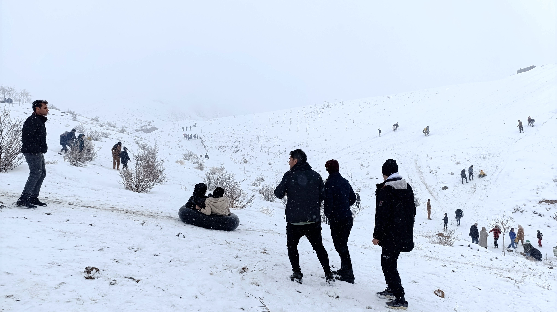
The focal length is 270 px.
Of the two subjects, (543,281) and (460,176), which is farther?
(460,176)

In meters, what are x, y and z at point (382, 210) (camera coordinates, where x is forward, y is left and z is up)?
(3.66, -1.39, -0.73)

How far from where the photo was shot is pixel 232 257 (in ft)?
14.7

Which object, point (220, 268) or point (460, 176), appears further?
point (460, 176)

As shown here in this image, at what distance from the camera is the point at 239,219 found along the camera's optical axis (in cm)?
664

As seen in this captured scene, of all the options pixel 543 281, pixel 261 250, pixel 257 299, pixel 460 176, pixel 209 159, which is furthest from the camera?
pixel 209 159

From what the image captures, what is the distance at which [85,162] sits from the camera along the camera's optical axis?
13.9 meters

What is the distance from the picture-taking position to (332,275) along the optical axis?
4102 millimetres

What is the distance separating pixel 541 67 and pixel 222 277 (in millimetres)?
64403

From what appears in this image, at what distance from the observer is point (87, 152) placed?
46.9 feet

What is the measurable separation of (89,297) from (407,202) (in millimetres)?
3763

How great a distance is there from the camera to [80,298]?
8.53 feet

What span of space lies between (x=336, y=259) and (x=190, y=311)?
12.2ft

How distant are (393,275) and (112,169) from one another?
49.5 feet

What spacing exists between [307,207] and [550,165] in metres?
24.7

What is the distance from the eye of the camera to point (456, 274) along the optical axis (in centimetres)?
622

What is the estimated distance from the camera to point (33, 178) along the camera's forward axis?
4.90m

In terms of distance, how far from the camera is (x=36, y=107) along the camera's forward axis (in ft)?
16.5

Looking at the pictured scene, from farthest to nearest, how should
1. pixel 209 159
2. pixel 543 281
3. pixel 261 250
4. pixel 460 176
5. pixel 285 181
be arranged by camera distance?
pixel 209 159 > pixel 460 176 > pixel 543 281 > pixel 261 250 > pixel 285 181

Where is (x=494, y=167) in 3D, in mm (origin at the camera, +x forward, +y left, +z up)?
(21969, -17381, -949)

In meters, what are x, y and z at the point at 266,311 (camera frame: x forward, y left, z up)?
(3.05, 0.13, -1.73)

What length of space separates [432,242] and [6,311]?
12.4 metres

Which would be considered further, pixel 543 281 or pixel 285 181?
pixel 543 281
